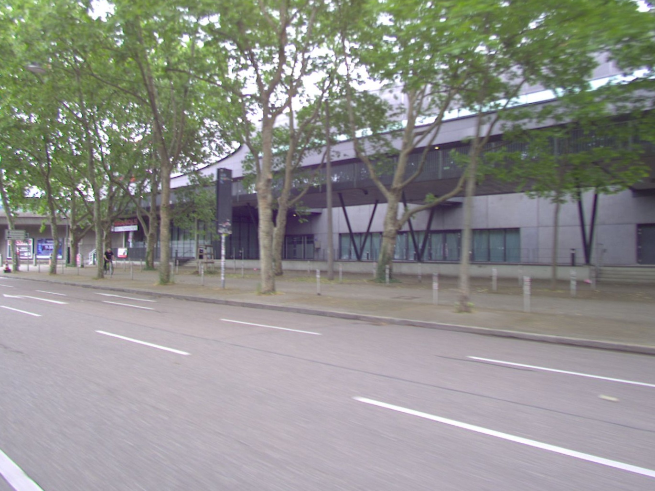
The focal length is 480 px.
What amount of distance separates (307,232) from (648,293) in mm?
36336

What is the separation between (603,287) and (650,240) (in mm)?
15562

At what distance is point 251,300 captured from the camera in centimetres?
1553

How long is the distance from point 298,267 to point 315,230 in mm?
15504

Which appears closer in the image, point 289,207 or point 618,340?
point 618,340

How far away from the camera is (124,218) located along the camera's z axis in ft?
153

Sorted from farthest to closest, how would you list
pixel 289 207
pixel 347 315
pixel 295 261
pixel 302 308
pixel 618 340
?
1. pixel 295 261
2. pixel 289 207
3. pixel 302 308
4. pixel 347 315
5. pixel 618 340

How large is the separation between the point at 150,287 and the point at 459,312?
14202 mm

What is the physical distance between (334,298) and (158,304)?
5.62 metres

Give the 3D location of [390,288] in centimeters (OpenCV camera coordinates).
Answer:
(249, 170, 1931)

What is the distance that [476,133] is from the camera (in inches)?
477

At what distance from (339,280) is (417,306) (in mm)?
11001

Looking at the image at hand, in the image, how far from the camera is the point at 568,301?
47.6 ft

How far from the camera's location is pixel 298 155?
28.1 metres

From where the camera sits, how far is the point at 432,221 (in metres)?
33.6

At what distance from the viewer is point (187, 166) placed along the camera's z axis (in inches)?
1597

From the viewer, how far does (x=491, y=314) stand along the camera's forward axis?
11.6 meters

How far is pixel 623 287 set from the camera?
1874cm

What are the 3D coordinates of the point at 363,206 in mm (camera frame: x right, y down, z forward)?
(3376, -3611, 45675)

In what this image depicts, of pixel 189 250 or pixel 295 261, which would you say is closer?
pixel 295 261

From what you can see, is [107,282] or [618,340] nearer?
[618,340]

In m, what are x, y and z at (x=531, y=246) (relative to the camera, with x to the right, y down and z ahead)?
(14.97, 0.04, 35.82)

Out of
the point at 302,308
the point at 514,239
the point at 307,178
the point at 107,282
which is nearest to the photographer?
the point at 302,308
